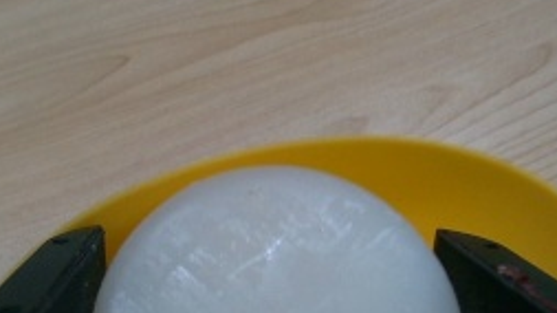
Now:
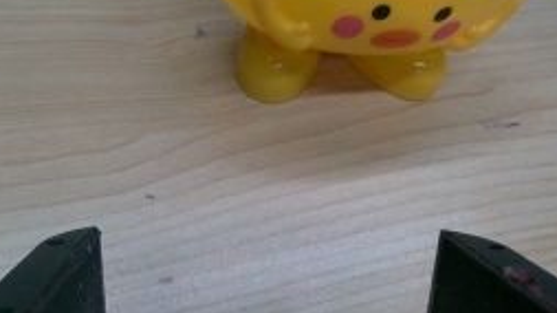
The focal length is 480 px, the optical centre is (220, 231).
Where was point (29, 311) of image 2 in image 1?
on the gripper
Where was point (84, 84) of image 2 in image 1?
out of view
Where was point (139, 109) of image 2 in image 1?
out of view
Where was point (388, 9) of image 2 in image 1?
out of view
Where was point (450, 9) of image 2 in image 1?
out of view
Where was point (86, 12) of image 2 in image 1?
out of view
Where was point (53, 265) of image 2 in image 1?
on the gripper
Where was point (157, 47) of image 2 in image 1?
out of view
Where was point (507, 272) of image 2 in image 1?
on the gripper
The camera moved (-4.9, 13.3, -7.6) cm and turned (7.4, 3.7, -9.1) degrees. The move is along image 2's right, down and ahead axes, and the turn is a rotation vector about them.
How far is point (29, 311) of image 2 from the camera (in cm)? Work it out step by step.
In image 1: it moves with the camera, so can't triangulate
Depth ≈ 6.8 cm
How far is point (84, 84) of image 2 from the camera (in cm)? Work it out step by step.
In image 1: out of view, so can't triangulate
Depth ≈ 18.1 cm
